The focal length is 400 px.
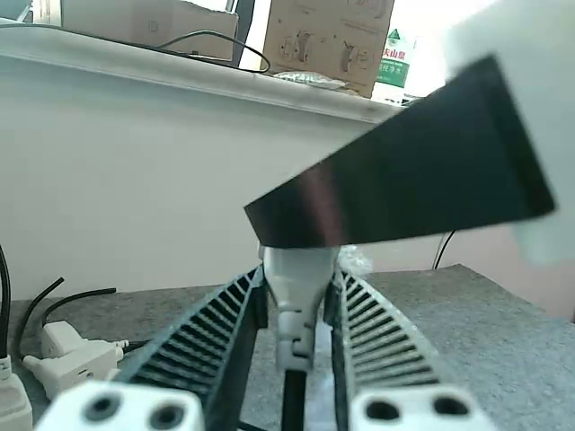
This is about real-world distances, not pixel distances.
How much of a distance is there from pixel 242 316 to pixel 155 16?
1.429ft

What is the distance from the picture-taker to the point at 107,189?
44.3 cm

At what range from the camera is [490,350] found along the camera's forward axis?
1.640 feet

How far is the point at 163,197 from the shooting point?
47.5cm

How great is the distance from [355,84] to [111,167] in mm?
342

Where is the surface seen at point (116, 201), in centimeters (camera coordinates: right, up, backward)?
(-19.0, 1.6, -45.2)

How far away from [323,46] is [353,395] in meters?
0.53

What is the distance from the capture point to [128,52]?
401mm

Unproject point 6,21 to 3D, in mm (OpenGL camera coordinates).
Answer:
(-251, 173, -359)

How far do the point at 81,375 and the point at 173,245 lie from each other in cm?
20.4

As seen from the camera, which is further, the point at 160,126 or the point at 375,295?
the point at 160,126

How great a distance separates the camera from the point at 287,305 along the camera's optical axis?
118mm

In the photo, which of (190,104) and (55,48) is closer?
(55,48)

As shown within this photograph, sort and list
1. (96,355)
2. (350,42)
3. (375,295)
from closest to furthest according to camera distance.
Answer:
(375,295), (96,355), (350,42)

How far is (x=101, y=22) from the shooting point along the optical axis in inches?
16.26

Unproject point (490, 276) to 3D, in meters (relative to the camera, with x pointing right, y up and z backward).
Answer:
(0.421, -0.125, -0.844)

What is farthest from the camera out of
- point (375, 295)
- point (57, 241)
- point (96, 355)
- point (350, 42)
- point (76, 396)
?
point (350, 42)

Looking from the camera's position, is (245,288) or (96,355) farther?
(96,355)

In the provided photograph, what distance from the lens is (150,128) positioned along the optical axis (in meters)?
0.45

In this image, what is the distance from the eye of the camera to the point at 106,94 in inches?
16.39

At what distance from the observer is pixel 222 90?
45.4cm

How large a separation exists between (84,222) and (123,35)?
20.3 centimetres
